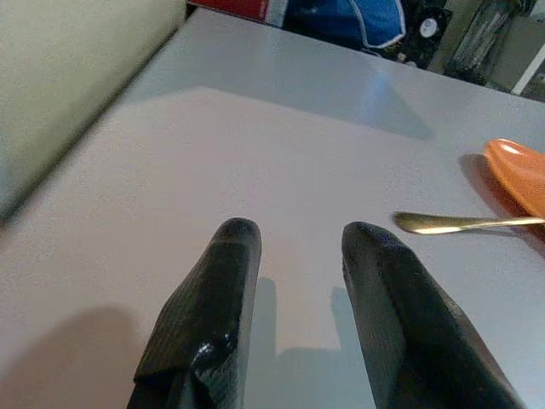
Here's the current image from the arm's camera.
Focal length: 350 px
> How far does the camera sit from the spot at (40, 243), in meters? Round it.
0.14 meters
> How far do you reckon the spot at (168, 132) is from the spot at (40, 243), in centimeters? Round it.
11 centimeters
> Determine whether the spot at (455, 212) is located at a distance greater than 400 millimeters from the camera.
nope
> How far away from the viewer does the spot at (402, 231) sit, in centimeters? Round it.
20 centimeters
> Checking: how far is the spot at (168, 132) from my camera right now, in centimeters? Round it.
23 centimeters
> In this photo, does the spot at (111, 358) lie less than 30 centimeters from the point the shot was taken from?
yep
